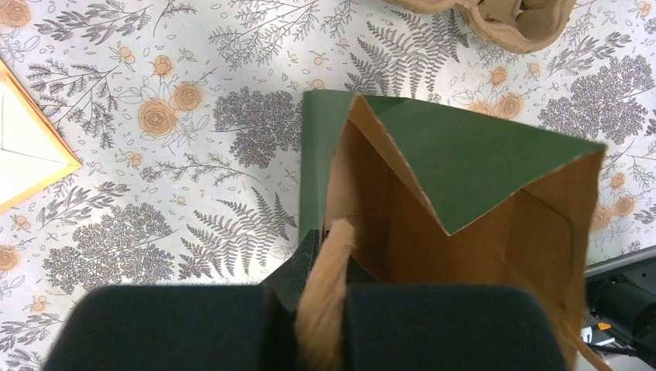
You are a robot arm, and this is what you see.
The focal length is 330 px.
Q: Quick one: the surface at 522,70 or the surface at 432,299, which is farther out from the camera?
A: surface at 522,70
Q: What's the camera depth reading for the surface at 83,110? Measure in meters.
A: 0.350
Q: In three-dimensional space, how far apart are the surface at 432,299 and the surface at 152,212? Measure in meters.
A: 0.407
